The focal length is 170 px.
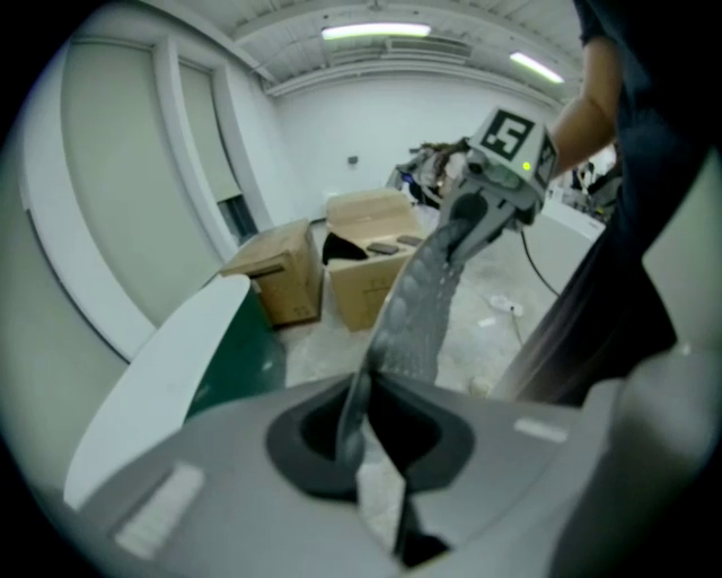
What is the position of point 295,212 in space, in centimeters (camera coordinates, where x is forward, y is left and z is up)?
(259.5, 113.5, 128.5)

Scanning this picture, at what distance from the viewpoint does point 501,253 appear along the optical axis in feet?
4.60

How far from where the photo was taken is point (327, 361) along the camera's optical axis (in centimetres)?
88.3

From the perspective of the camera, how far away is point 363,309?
0.91 metres

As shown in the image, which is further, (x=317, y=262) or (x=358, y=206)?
(x=317, y=262)

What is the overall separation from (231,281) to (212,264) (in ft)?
2.10

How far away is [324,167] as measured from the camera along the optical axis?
2589 mm

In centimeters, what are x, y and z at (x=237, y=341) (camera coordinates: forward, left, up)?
(47.9, 41.7, -17.4)

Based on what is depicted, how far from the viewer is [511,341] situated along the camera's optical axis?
750mm

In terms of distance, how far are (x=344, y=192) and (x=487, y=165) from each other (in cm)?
324.0

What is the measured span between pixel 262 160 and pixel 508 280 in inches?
113.87

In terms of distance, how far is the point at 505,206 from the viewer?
14.5 cm

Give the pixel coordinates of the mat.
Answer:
(422, 305)

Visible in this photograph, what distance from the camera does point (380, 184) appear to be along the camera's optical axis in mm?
2856

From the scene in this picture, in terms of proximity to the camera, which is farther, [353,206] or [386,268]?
[353,206]

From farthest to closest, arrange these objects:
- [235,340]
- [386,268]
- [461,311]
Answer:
[461,311] > [386,268] > [235,340]

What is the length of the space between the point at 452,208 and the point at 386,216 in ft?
2.86

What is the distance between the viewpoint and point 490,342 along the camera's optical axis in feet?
2.57
